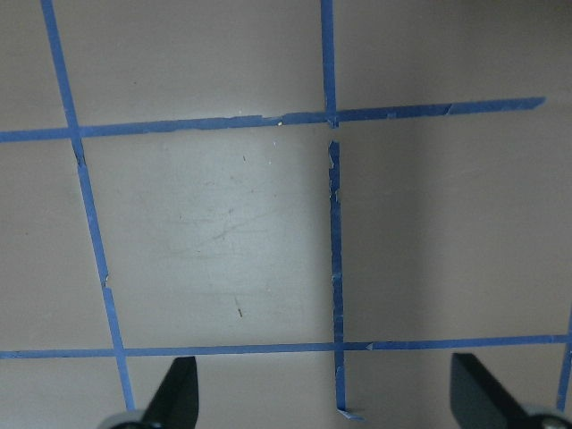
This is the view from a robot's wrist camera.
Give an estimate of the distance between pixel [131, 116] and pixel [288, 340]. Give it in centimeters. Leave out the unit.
27.2

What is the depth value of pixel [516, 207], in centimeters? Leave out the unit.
38.8

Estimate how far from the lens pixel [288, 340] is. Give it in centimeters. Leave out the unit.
44.2

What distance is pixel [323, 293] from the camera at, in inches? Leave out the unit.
16.7

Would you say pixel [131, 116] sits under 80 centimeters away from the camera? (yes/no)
Yes.

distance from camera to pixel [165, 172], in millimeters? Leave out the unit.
393

